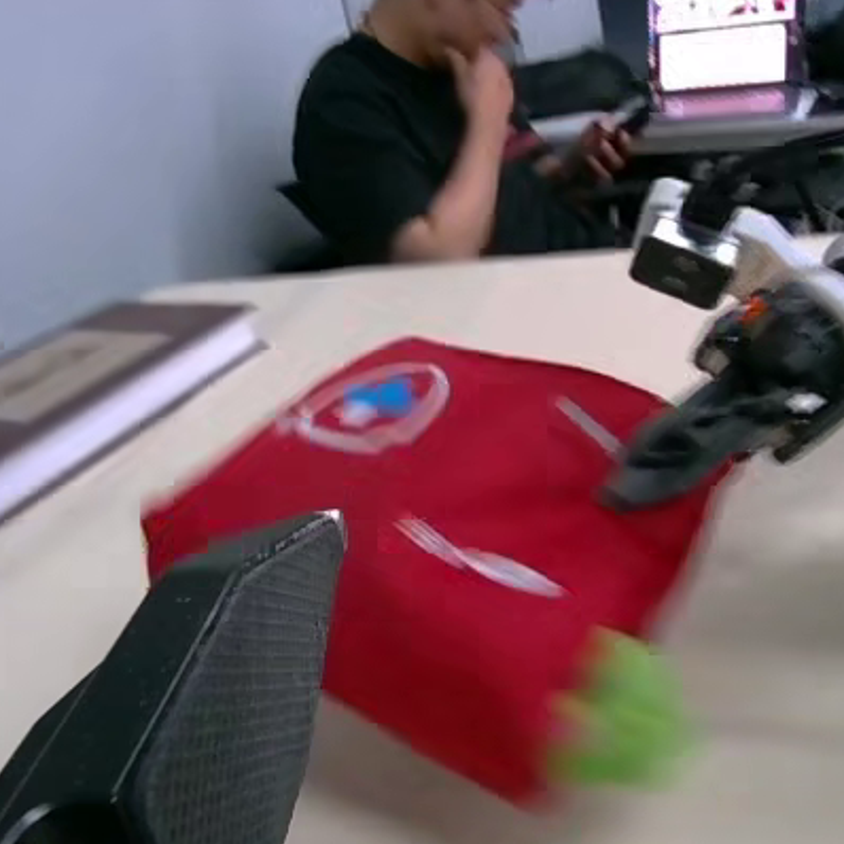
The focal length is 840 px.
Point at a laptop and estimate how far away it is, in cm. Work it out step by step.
Pixel: (728, 39)
Opposite edges: (649, 47), (803, 42)
Size in the image = √((803 − 649)² + (47 − 42)²) = 154 px
Real size ≈ 25.0 cm
Depth = focal length × real size / size in the image = 840 × 25.0 / 154 = 136.4 cm
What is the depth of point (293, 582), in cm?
8.6
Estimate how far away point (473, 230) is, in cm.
97.4
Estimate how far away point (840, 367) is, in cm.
31.0
